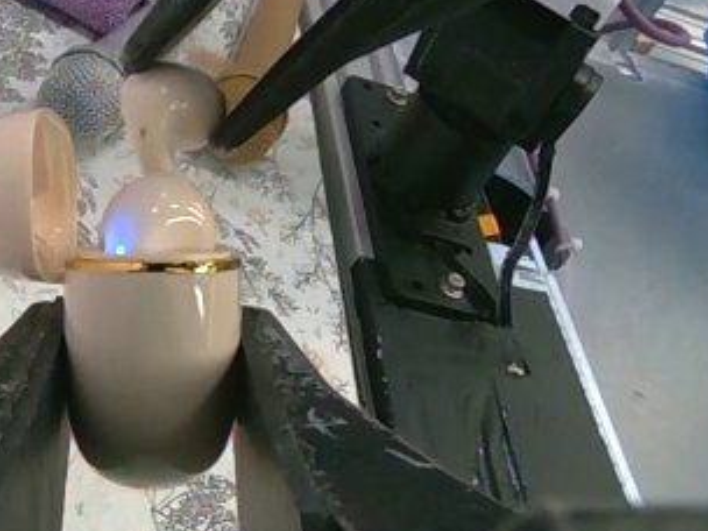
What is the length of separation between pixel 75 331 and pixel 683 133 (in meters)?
0.80

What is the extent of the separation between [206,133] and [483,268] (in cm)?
42.1

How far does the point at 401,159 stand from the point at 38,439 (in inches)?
19.11

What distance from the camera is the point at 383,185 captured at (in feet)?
1.94

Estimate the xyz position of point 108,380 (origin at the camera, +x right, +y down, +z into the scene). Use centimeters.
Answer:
(-2.9, 1.4, 11.5)

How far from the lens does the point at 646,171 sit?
0.78 metres

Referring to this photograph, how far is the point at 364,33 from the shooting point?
0.16 m

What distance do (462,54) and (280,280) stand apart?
14.5 cm

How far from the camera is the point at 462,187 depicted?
0.58 m

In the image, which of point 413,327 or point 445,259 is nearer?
point 413,327

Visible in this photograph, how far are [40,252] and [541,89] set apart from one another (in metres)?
0.42

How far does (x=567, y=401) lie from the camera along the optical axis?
0.54 meters

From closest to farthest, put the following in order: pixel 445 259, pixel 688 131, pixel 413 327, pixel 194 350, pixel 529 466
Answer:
pixel 194 350, pixel 529 466, pixel 413 327, pixel 445 259, pixel 688 131

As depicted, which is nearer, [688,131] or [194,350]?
[194,350]

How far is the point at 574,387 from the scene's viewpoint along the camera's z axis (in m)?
0.55

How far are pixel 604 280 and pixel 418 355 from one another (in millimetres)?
176

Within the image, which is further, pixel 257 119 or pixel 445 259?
pixel 445 259

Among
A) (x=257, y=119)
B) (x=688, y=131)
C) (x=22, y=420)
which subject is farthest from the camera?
(x=688, y=131)

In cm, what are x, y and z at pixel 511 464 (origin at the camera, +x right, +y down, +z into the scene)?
(6.9, 9.1, 49.1)

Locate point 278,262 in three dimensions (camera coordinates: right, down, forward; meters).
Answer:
(-0.041, -0.002, 0.520)

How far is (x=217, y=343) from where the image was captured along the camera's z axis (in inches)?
4.75

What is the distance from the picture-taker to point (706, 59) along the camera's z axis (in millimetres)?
992

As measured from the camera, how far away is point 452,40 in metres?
0.52
